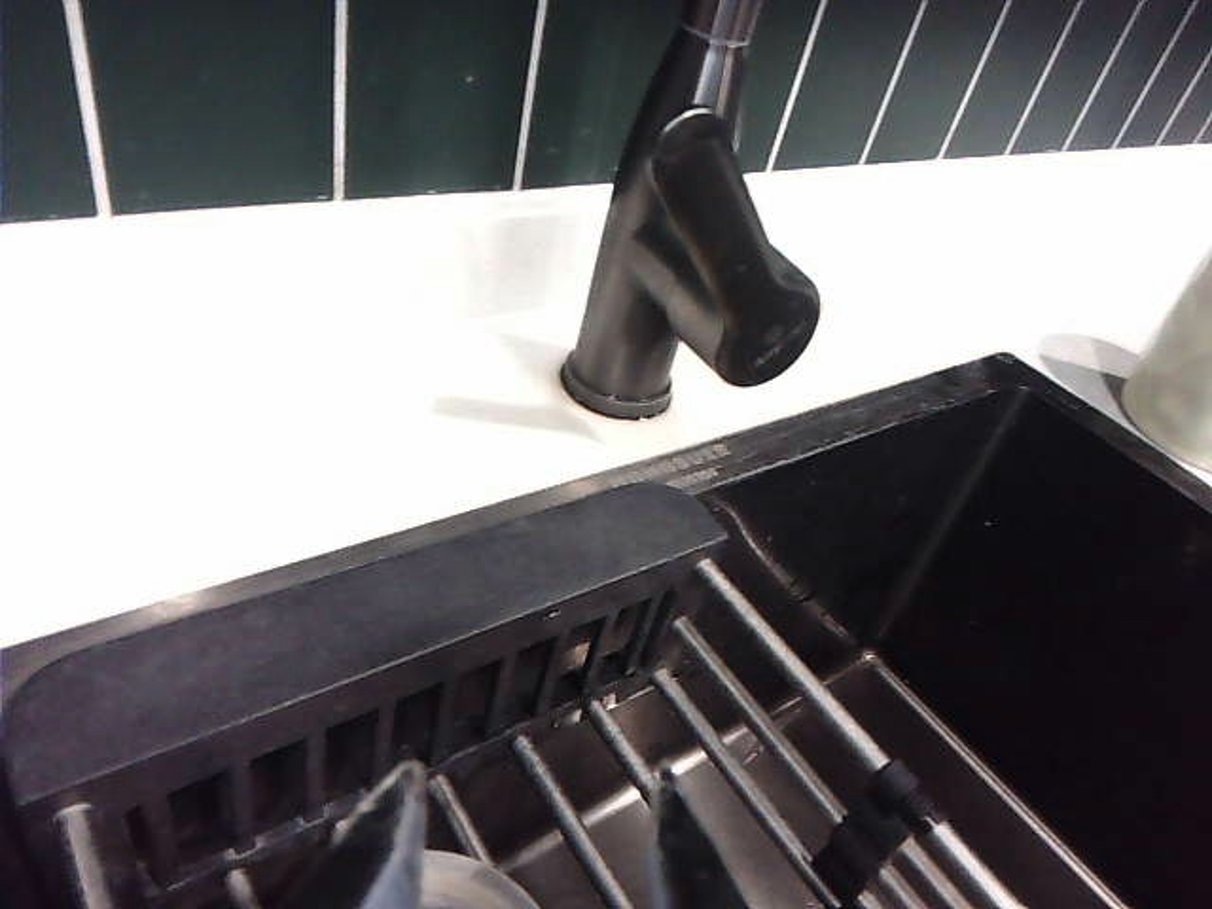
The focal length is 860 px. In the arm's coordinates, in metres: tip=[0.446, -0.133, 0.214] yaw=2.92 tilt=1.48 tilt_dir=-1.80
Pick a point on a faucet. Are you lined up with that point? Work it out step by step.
Faucet: pixel (705, 264)
Where the gripper would land, going straight down: below the image
Error right in the image ~ 0.033 m
Error up in the image ~ 0.182 m
Image right, in the arm's axes = (cos(yaw), sin(yaw)) = (cos(2.92), sin(2.92)) = (-0.976, 0.220)
Image up, in the arm's axes = (-sin(yaw), cos(yaw)) = (-0.220, -0.976)
Move = error right * image right + error up * image up = 0.033 * (-0.976, 0.220) + 0.182 * (-0.220, -0.976) = (-0.072, -0.170) m
New position = tip + move = (0.446, -0.133) + (-0.072, -0.170) = (0.374, -0.303) m
Distance to move = sqrt((-0.072)**2 + (-0.170)**2) = 0.185 m
Lined up (within 0.02 m)? 0.185 >= 0.02, so no
